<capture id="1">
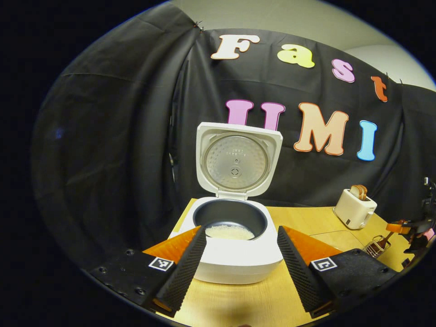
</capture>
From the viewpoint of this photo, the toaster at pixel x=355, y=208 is 0.384 metres away.
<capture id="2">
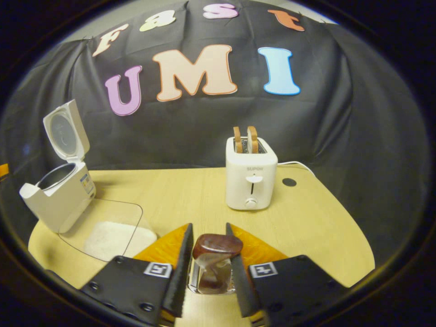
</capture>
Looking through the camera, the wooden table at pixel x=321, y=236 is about 0.244 metres away.
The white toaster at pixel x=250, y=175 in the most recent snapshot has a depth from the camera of 0.315 metres.
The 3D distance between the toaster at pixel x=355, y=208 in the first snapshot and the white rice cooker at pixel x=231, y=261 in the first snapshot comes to 0.595 metres.
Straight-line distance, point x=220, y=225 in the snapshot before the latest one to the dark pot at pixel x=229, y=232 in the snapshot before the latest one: 0.053 metres.
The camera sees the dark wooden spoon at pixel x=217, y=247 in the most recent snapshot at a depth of 0.090 metres.
